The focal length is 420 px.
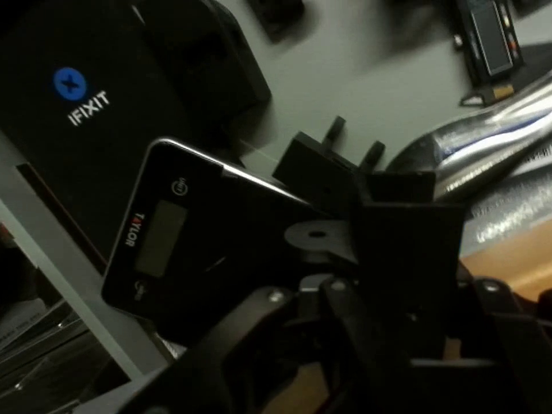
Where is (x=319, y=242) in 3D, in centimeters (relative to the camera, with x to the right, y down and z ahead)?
(1.7, 1.4, 16.2)

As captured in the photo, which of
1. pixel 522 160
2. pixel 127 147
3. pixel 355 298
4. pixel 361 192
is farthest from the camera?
pixel 127 147

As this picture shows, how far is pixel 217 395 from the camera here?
3.40 inches

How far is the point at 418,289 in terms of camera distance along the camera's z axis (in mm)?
134

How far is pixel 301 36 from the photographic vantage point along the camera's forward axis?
0.957ft

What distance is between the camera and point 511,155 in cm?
24.2

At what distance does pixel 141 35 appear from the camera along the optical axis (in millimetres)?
289

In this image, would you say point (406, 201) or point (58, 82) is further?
point (58, 82)

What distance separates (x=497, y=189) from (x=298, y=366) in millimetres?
199

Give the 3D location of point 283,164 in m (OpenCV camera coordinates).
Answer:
(0.006, -0.029, 0.290)

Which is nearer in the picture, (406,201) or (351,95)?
(406,201)

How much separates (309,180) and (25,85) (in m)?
0.203

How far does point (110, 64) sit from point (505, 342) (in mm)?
286

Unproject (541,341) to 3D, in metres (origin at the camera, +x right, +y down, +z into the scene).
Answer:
(0.059, 0.030, 0.089)

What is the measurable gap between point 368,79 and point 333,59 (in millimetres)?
28

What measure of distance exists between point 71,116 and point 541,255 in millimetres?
300

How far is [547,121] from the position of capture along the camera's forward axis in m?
0.237

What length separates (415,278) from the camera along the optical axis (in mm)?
134

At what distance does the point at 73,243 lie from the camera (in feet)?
1.150

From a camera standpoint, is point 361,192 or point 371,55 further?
point 371,55

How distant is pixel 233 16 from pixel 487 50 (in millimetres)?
170

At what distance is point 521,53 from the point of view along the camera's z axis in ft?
0.864

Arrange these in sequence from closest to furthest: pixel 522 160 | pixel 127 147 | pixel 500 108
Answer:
pixel 522 160 → pixel 500 108 → pixel 127 147
